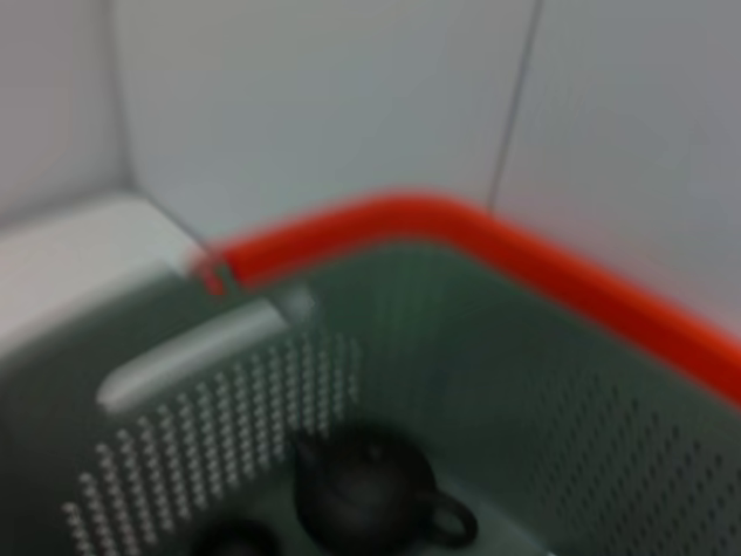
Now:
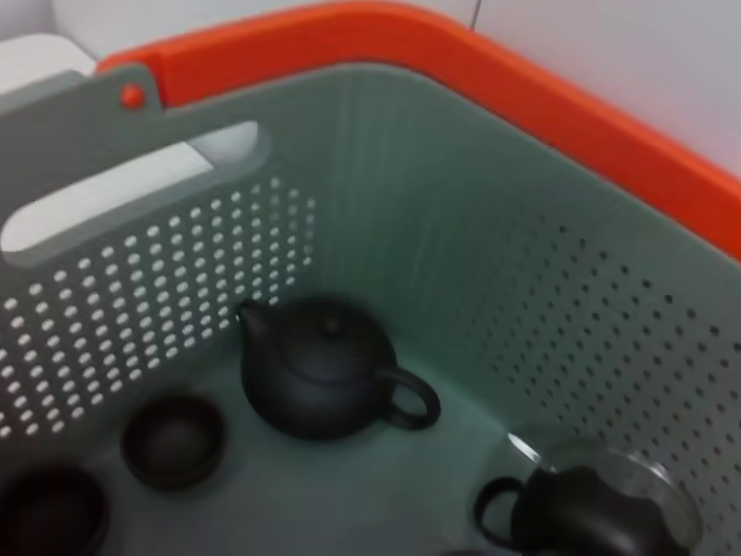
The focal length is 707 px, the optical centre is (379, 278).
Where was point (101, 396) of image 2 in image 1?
[170, 521]
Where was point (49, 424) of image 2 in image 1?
[126, 548]
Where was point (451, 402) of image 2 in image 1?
[489, 519]
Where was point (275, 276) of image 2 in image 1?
[323, 405]
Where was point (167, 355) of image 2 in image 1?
[228, 481]
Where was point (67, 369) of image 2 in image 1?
[143, 499]
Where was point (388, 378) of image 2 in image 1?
[427, 501]
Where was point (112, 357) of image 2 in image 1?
[181, 486]
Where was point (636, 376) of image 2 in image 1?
[655, 499]
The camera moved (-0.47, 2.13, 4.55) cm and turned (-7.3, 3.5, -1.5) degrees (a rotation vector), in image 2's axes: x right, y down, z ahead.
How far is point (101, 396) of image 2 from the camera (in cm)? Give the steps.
Same point in image 1: (170, 521)
Lens distortion: small
Without the rotation = (170, 521) rotated by (7.3, -3.5, 1.5) degrees = (125, 422)
Parallax in y = 422 - 396 = 26 px
Pixels from centre = 422 - 278 = 144 px
Depth = (focal length * move down - pixels from centre * move ahead) / parallax = (707 * 2.13 - 144 * 4.55) / 26 = (1505.91 - 655.2) / 26 = 850.71 / 26 = 32.7 cm
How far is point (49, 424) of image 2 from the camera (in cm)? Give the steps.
Same point in image 1: (126, 548)
Lens distortion: small
Without the rotation = (126, 548) rotated by (7.3, -3.5, 1.5) degrees = (81, 447)
Parallax in x = 81 - 49 = 32 px
Pixels from centre = 81 - 379 = -298 px
Depth = (focal length * move right - pixels from centre * move ahead) / parallax = (707 * (-0.47) - (-298) * 4.55) / 32 = (-332.29 - (-1355.9)) / 32 = 1023.61 / 32 = 32.0 cm
